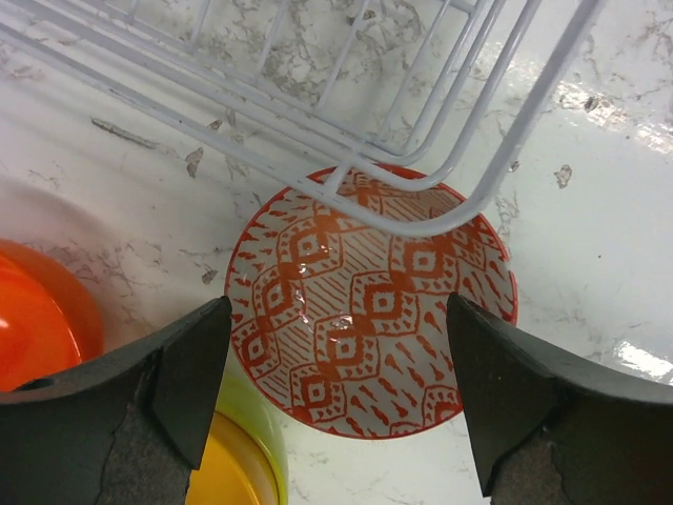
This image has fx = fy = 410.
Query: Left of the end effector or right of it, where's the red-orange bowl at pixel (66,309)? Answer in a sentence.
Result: In the photo, the red-orange bowl at pixel (66,309) is found to the left of the gripper.
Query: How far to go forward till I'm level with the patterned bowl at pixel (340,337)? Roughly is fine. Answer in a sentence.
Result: Along where the gripper points, the separation between its tips and the patterned bowl at pixel (340,337) is 2 cm.
